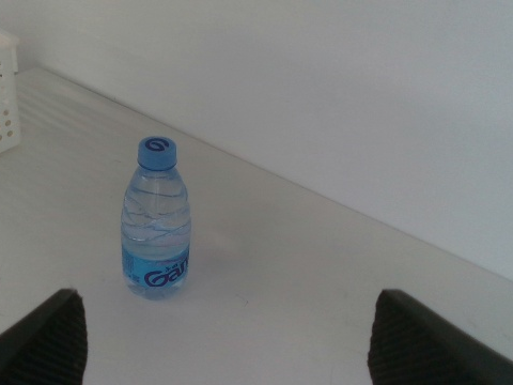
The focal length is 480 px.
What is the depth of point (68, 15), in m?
0.75
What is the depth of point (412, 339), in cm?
9.7
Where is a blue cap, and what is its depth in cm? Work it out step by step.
Location: (157, 149)
Opposite edges: (138, 154), (175, 154)
Size in the image = 175 - 138 = 37 px
Actual size ≈ 3.0 cm
Distance from the camera = focal length * actual size / size in the image = 480 * 3.0 / 37 = 38.9 cm
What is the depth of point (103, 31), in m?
0.72
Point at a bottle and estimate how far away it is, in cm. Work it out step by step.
Location: (155, 217)
Opposite edges: (122, 218), (189, 218)
Size in the image = 189 - 122 = 67 px
Actual size ≈ 6.0 cm
Distance from the camera = focal length * actual size / size in the image = 480 * 6.0 / 67 = 43.0 cm
